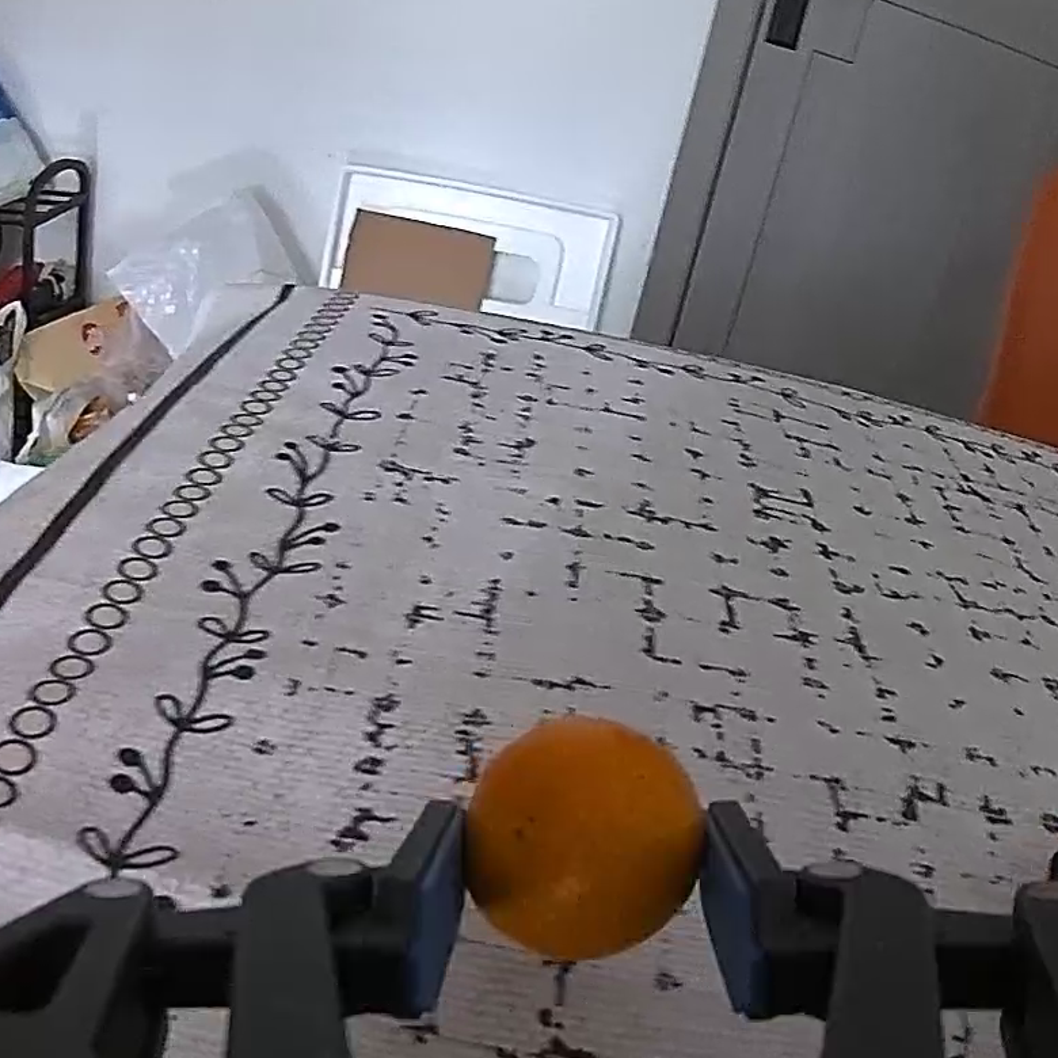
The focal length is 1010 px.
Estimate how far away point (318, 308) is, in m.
0.44
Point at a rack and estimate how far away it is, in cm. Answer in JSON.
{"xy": [59, 190], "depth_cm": 149.4}
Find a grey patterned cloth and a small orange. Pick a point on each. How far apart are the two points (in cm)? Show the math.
Grey patterned cloth: at (383, 540), depth ≈ 29.3 cm
Small orange: at (586, 821), depth ≈ 13.1 cm
Offset in the image plane ≈ 7.5 cm
Depth offset = 29.3 - 13.1 = 16.2 cm
Distance = √(offset in the image plane² + depth offset²) = √(7.5² + 16.2²) = 17.9 cm
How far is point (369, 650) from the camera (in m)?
0.25
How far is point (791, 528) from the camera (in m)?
0.35
